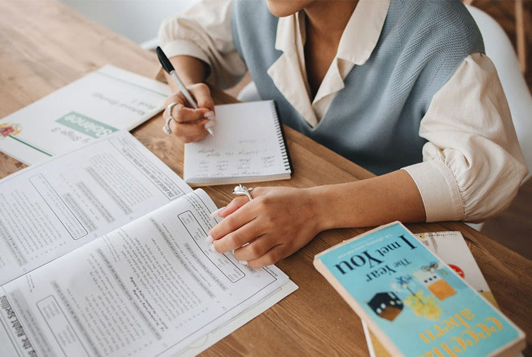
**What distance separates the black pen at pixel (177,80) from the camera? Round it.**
96 cm from the camera.

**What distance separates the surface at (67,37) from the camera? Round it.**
124 cm from the camera.

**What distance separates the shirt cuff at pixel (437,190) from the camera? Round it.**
83 cm from the camera.

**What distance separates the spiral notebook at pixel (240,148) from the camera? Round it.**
94 cm from the camera.

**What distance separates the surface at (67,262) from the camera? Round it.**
77 cm from the camera.

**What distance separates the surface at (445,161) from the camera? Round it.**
85 cm from the camera.

